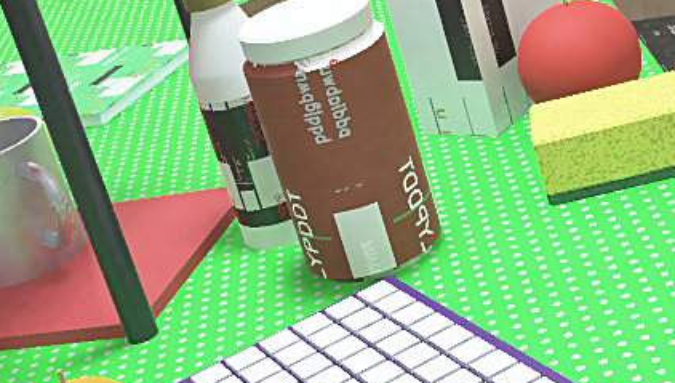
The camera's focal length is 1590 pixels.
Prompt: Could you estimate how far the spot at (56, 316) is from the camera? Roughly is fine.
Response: roughly 921 mm

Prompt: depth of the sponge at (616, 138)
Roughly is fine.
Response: roughly 862 mm

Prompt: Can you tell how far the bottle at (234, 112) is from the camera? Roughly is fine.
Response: roughly 908 mm

